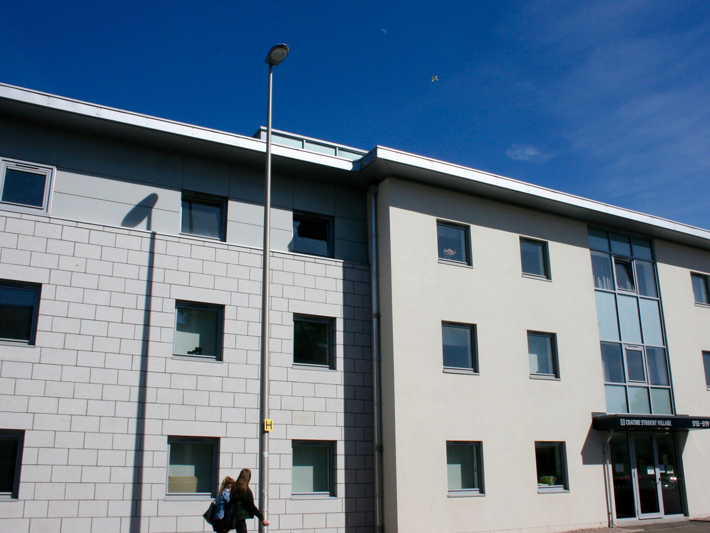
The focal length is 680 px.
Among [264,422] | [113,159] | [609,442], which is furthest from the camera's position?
[609,442]

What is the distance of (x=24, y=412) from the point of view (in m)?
12.0

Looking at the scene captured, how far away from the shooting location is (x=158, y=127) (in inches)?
551

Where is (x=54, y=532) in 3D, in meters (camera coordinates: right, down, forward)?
(-5.18, 4.57, 11.76)

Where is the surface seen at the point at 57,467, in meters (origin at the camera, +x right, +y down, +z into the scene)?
(-5.24, 3.54, 12.01)

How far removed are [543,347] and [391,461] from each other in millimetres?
5790

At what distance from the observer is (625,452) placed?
18.6 metres

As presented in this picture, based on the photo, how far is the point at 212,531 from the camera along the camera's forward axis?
42.9ft

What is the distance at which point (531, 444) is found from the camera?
16.7m

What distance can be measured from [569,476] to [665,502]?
4.03m

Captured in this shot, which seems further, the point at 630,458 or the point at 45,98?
the point at 630,458

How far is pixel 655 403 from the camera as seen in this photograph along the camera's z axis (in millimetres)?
19601

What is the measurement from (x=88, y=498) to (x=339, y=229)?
808cm

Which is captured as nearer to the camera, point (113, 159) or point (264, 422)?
point (264, 422)

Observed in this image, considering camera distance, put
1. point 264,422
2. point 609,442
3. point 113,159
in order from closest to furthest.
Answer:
point 264,422 < point 113,159 < point 609,442

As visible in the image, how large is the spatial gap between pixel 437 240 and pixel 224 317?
564cm

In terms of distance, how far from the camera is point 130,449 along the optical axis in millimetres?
12685

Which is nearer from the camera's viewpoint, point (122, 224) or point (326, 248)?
point (122, 224)

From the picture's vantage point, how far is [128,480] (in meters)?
12.6

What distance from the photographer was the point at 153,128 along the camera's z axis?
13947mm

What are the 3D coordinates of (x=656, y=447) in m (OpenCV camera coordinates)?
(8.56, 5.12, 19.18)

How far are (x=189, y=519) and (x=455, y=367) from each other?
687 cm

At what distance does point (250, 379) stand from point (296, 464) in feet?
6.88
